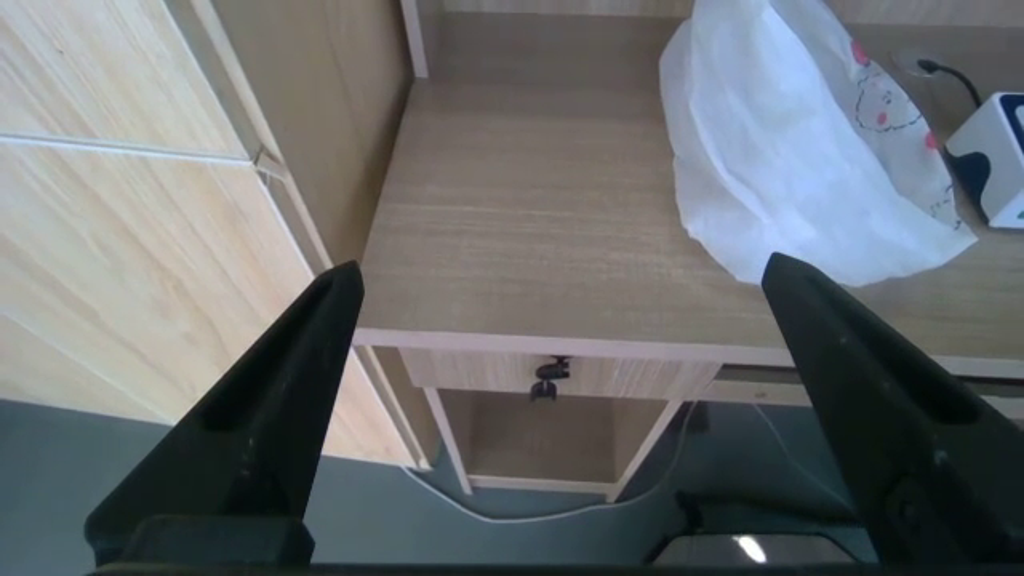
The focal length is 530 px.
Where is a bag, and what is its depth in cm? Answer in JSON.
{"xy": [800, 144], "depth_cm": 37.8}
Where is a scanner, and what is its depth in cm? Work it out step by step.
Location: (991, 152)
Opposite edges: (984, 101), (984, 220)
Size in the image = 220 - 101 = 119 px
Physical size ≈ 10.6 cm
Depth = focal length × physical size / size in the image = 530 × 10.6 / 119 = 47.2 cm
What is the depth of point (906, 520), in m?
0.083
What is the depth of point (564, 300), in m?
0.420
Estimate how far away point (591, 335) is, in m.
0.402
